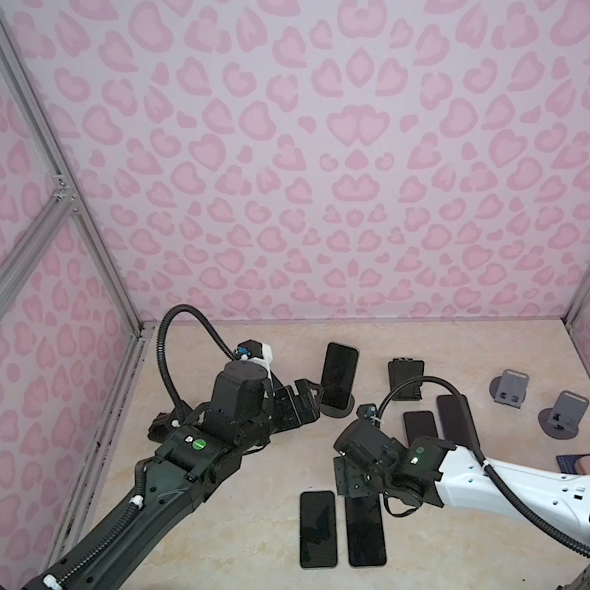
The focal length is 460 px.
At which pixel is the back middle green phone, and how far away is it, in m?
(340, 369), 0.995 m
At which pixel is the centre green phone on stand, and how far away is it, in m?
(318, 548), 0.845 m
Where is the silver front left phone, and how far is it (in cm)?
(452, 413), 104.7 cm
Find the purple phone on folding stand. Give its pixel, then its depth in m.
(369, 547), 0.845 m
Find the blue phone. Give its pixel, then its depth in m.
(417, 424), 1.032 m
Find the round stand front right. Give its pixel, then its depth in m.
(562, 421), 0.980 m
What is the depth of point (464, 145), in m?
0.920
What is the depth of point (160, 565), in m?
0.838
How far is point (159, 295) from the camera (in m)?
1.189
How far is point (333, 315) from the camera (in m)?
1.259
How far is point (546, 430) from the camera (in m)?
1.014
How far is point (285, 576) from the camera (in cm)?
82.5
